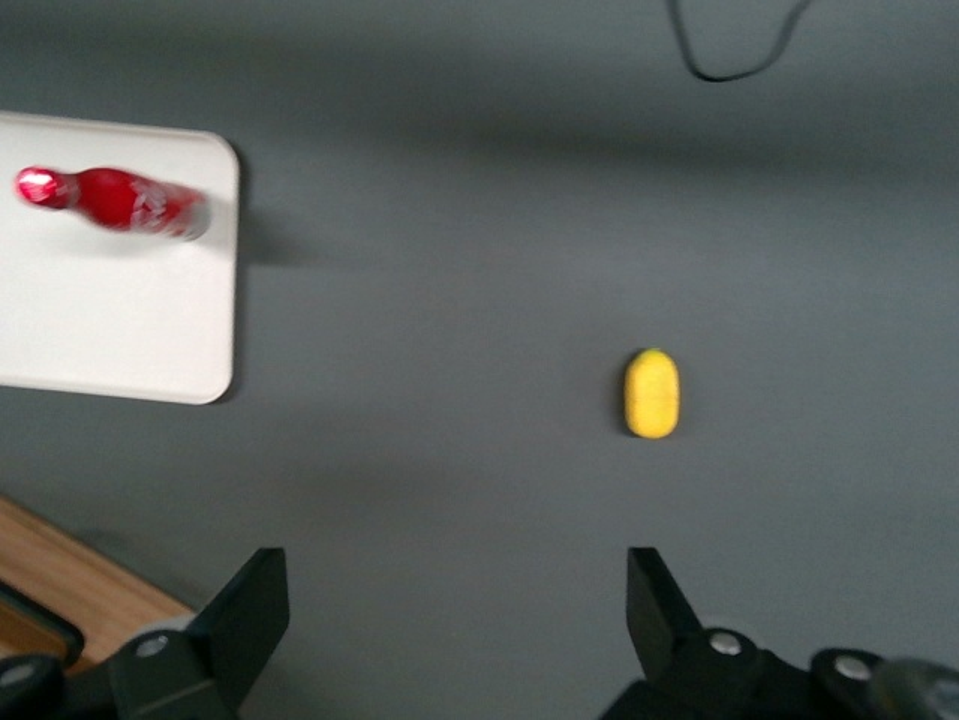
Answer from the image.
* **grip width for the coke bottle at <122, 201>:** 46 mm
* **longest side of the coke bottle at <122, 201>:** 168 mm
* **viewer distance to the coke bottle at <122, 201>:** 444 mm
